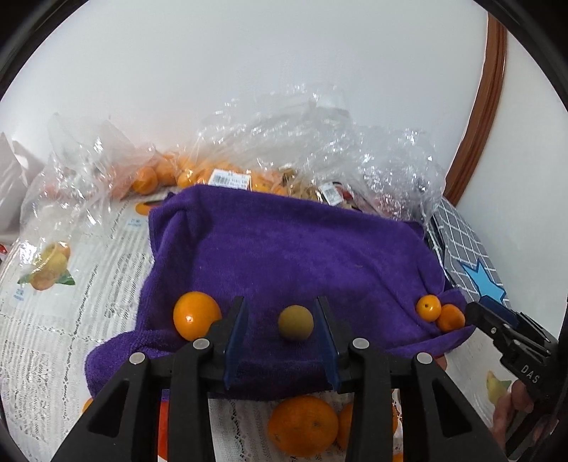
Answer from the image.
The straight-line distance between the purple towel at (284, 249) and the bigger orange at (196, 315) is 135mm.
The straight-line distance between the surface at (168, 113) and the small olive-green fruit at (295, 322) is 372mm.
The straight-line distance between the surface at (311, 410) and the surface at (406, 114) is 560mm.
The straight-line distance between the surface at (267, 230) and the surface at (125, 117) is 333mm.
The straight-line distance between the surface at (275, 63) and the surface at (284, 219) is 278mm.
